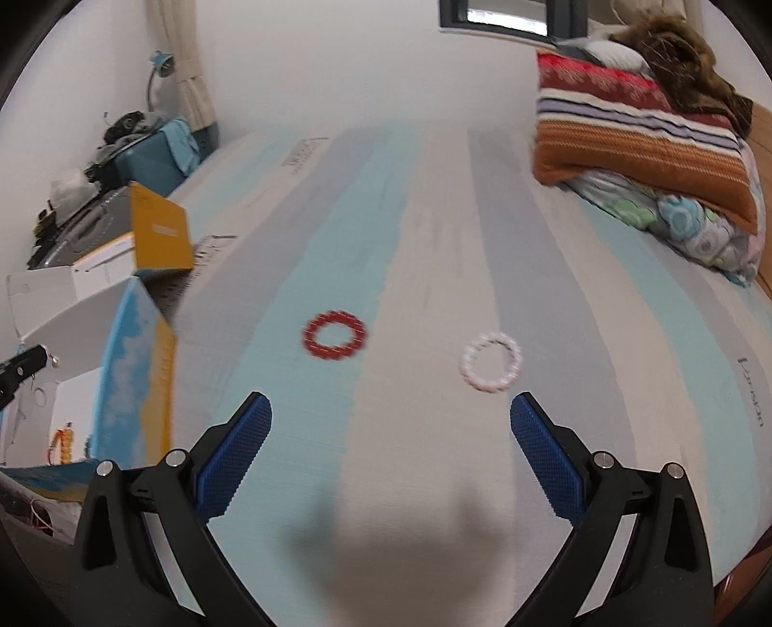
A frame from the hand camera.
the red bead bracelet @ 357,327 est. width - 3.0 in.
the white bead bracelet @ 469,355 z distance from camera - 12.1 in.
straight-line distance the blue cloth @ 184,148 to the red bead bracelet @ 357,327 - 45.1 in.
